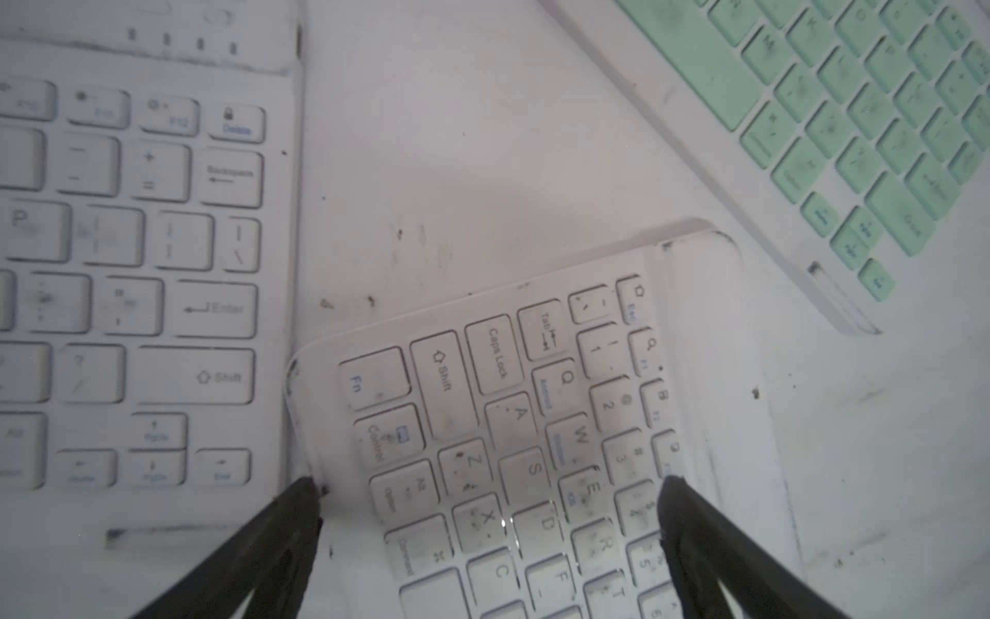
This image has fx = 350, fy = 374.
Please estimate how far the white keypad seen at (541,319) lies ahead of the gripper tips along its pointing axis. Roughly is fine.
around 3 cm

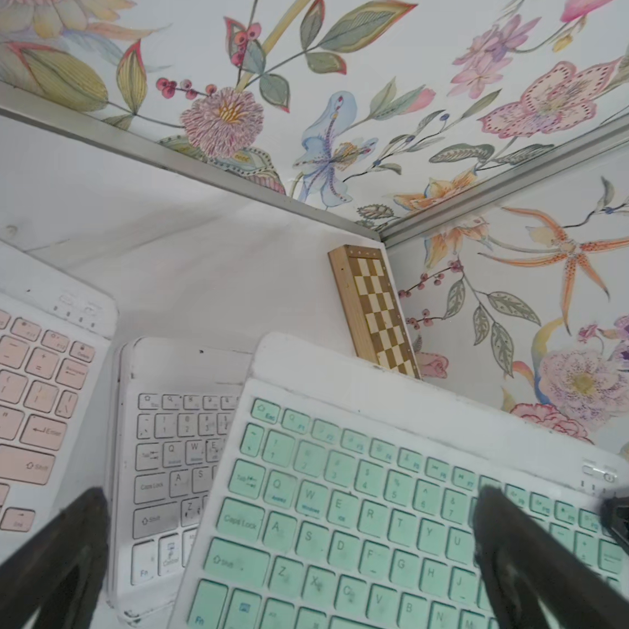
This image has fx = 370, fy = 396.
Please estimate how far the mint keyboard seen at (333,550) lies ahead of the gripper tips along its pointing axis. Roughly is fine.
around 4 cm

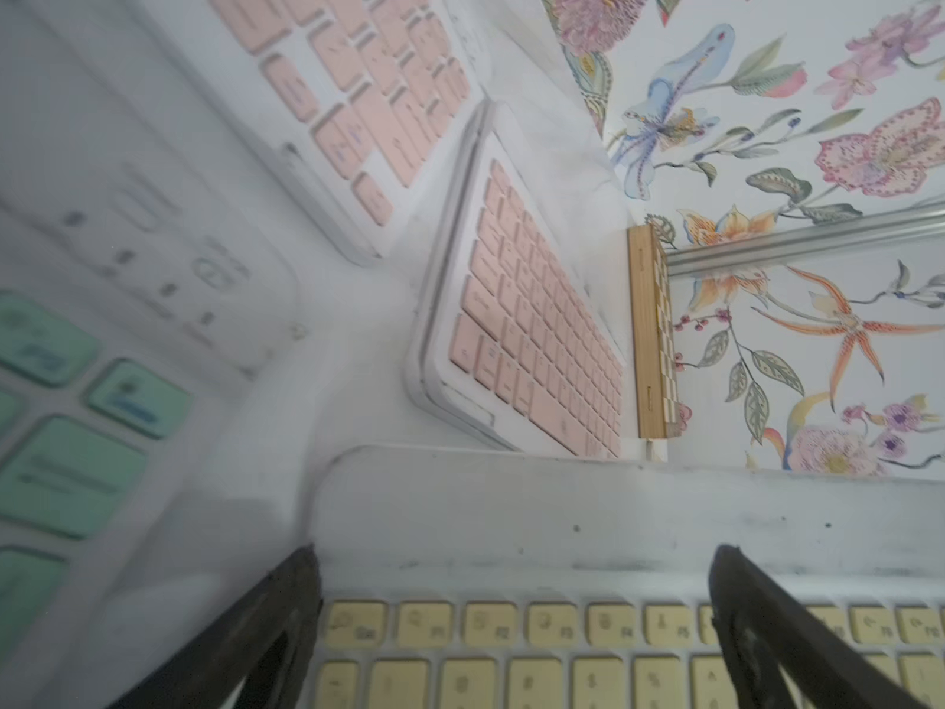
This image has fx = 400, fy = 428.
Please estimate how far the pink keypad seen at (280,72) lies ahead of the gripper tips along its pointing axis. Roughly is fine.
around 6 cm

